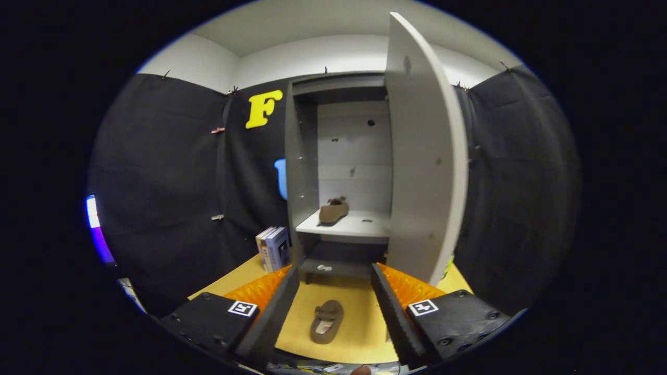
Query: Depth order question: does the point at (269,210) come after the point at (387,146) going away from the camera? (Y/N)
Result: Y.
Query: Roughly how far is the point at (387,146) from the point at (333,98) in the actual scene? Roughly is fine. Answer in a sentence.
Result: distance from the point at (387,146) to the point at (333,98) is roughly 354 mm
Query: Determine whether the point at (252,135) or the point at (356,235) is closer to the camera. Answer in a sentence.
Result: Of the point at (252,135) and the point at (356,235), the shallower in depth is the point at (356,235).
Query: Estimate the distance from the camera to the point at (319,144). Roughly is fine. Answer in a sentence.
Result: As far as I can tell, the point at (319,144) is 813 mm from the camera.
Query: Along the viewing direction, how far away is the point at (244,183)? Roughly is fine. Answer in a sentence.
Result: The scene depth at the point at (244,183) is 937 mm.
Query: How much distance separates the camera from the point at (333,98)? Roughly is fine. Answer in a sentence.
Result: The point at (333,98) lies at roughly 660 mm from the camera.
